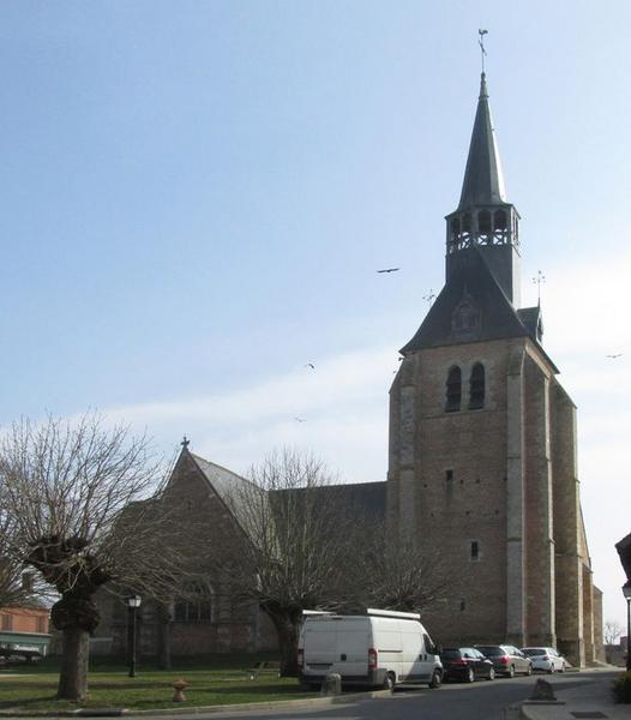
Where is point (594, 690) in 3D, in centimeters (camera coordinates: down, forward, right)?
(875, 2759, 739)

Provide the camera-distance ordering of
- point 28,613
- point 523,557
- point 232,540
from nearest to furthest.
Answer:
point 232,540, point 523,557, point 28,613

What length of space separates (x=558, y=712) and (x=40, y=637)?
40.9 meters

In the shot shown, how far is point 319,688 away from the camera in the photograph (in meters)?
27.2

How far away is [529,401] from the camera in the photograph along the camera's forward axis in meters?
51.7

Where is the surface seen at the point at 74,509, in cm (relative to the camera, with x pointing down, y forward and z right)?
(361, 2519, -581)

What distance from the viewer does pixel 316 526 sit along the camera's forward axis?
1512 inches

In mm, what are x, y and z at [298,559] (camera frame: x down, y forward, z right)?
(6792, 35438, -592)

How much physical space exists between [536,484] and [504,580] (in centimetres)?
485

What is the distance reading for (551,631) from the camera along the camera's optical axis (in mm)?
47781

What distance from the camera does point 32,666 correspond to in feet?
148

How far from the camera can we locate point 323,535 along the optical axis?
39.0 meters

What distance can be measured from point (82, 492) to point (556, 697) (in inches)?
493

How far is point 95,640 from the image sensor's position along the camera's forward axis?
1956 inches

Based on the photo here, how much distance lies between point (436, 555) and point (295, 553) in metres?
12.4

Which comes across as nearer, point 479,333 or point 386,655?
point 386,655

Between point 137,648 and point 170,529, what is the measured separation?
1392cm

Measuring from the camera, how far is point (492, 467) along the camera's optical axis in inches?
2016

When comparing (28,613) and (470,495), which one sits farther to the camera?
(28,613)

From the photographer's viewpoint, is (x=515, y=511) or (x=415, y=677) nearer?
(x=415, y=677)

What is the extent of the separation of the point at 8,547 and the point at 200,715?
7.36 m

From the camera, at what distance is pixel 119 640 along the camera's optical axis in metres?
49.2

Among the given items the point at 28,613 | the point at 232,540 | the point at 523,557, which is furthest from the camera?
the point at 28,613
